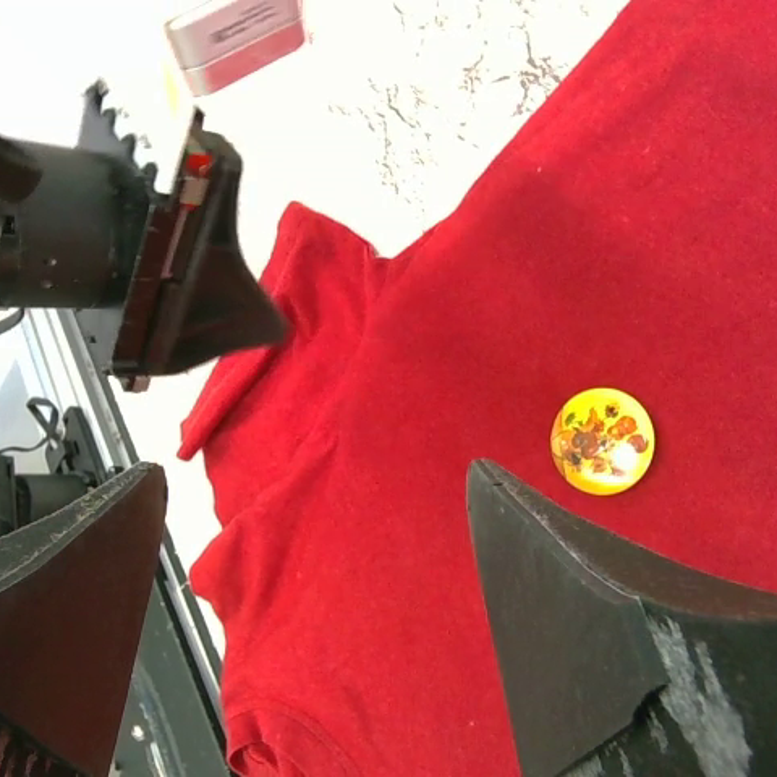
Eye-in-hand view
[INFO] axial distance tip to the red cloth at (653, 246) (mm): 131
[INFO] TCP lateral offset to the red cloth (mm): right 136
